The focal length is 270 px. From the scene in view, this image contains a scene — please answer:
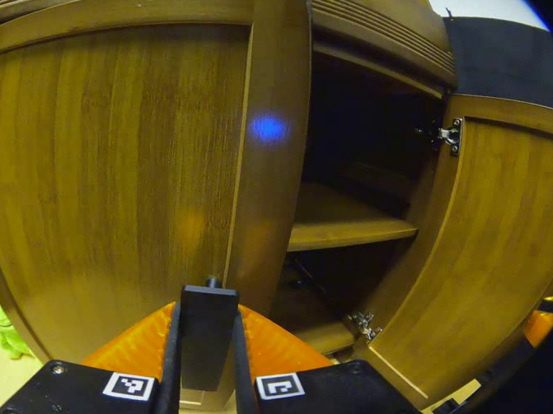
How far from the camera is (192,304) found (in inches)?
4.70

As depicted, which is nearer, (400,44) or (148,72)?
(148,72)

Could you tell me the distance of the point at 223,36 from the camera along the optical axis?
104mm

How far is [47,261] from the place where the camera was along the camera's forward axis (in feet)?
0.39

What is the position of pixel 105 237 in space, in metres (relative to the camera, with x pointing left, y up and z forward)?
(0.094, -0.022, 0.124)

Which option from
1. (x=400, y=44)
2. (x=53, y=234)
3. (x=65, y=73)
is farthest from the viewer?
(x=400, y=44)

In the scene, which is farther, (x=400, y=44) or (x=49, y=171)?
(x=400, y=44)

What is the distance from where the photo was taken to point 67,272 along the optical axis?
0.410 ft

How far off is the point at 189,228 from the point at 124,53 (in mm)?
110

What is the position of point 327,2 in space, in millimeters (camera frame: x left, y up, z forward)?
(-55, 172, 143)

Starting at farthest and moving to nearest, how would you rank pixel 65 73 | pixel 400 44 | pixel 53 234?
pixel 400 44, pixel 53 234, pixel 65 73

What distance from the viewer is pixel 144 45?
94mm

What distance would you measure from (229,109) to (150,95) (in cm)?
4.0

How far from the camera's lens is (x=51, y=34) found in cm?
6.8

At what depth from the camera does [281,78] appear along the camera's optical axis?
0.11m

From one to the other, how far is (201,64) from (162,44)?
0.077 ft

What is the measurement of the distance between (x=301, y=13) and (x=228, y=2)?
3.8 cm

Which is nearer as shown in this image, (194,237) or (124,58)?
(124,58)

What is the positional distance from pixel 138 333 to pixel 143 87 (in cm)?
13.2

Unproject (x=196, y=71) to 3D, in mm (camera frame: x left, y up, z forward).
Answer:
(35, 75, 108)

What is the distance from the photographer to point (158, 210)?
0.418 feet

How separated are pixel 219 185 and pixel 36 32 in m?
0.15

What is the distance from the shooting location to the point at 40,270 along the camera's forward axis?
0.12m
